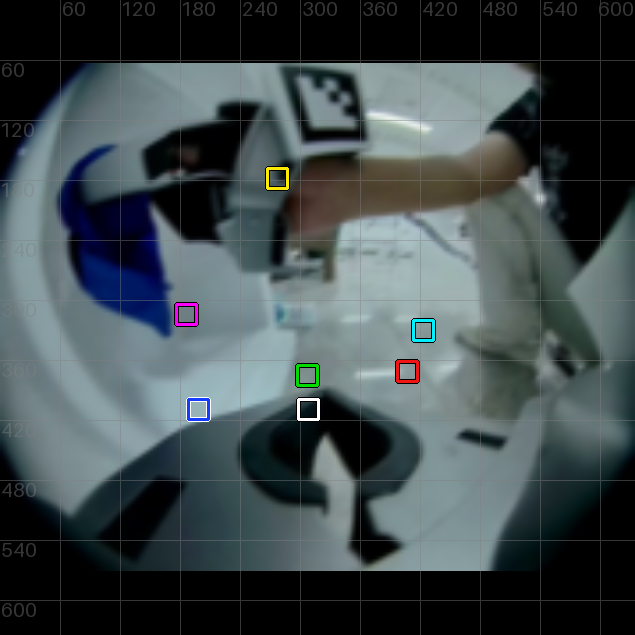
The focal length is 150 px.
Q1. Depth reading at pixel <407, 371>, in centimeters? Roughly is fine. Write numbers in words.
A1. Twenty-six centimetres

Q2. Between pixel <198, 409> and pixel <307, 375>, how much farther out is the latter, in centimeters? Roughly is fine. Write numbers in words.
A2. Fifteen centimetres

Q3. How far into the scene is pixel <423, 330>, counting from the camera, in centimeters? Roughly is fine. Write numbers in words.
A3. Thirty-nine centimetres

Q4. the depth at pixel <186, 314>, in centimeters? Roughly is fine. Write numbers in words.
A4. Twenty-three centimetres

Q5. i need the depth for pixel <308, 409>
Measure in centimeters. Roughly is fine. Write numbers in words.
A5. Seven centimetres

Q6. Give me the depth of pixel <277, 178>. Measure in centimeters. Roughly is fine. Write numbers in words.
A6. Seven centimetres

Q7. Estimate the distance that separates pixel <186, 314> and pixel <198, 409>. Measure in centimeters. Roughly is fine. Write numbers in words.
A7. Nineteen centimetres

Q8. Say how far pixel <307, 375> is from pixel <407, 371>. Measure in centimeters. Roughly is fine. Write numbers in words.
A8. Twenty centimetres

